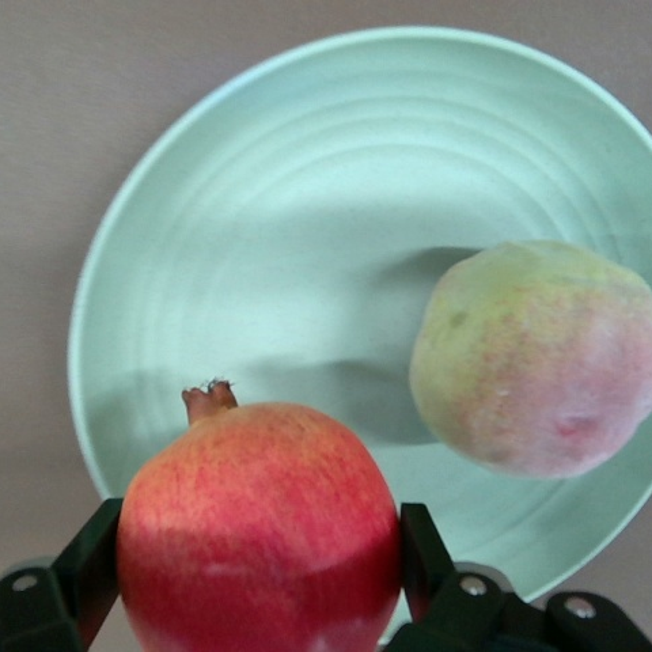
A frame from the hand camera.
### Check whether the width of the peach at x=544, y=349 is under 200 mm.
1: Yes
2: No
1

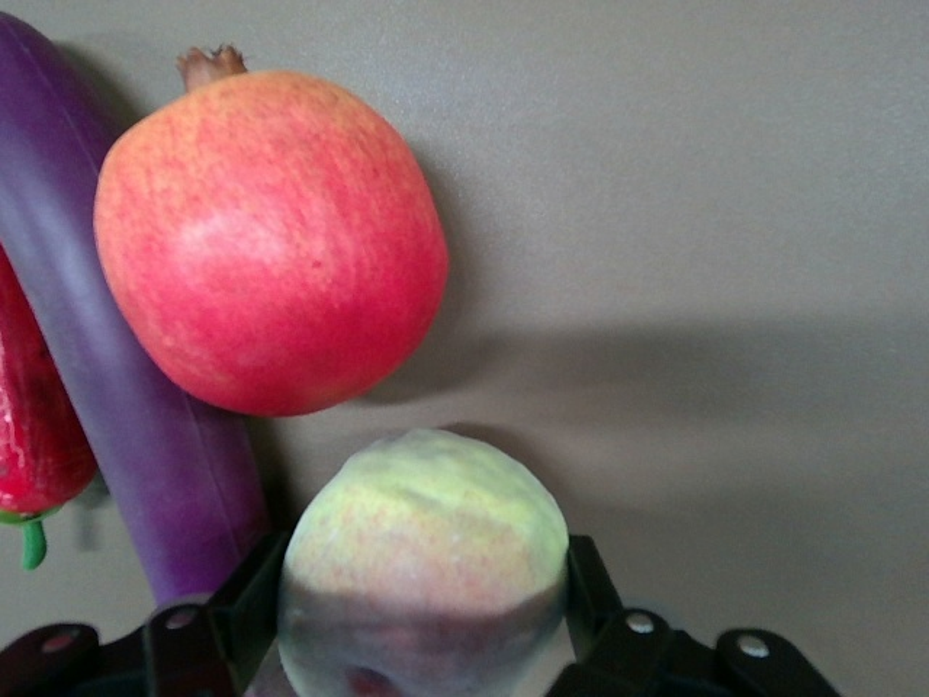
### Check whether the width of the pomegranate at x=272, y=250 is under 100 mm.
1: No
2: Yes
2

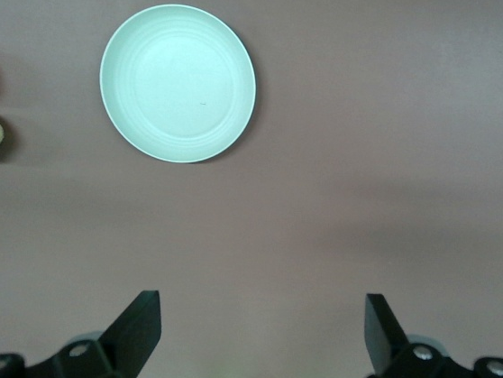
### Check whether the width of the plate is under 140 mm.
1: No
2: Yes
1

